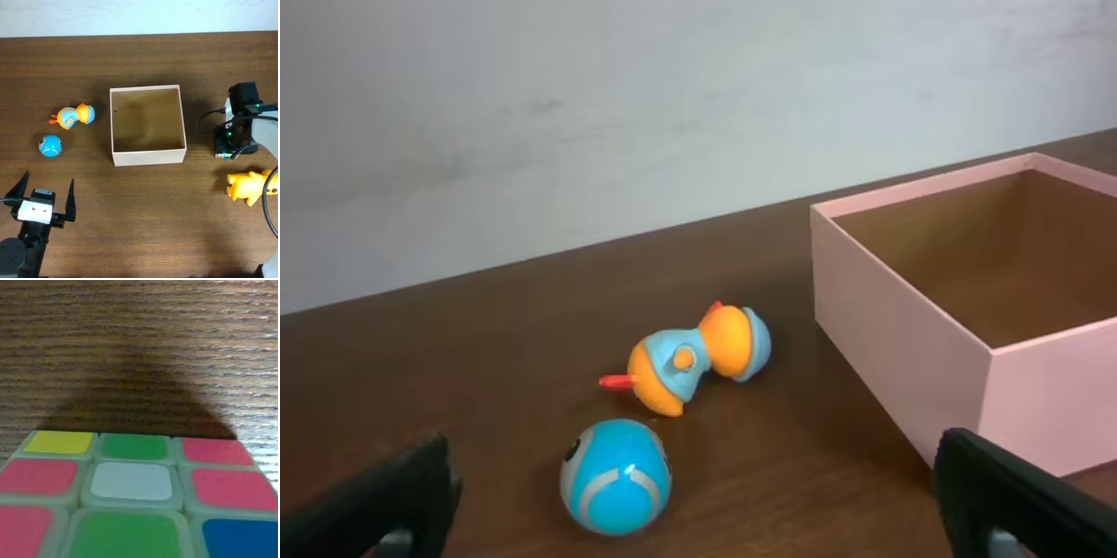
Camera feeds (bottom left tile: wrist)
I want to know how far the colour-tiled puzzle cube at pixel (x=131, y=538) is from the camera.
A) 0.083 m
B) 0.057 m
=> B) 0.057 m
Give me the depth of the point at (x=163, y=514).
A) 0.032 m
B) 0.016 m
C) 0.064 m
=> C) 0.064 m
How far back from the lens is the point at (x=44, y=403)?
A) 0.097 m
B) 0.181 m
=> A) 0.097 m
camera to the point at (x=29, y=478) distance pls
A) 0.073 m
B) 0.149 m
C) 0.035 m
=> A) 0.073 m
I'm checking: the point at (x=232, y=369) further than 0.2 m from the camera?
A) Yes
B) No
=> B) No
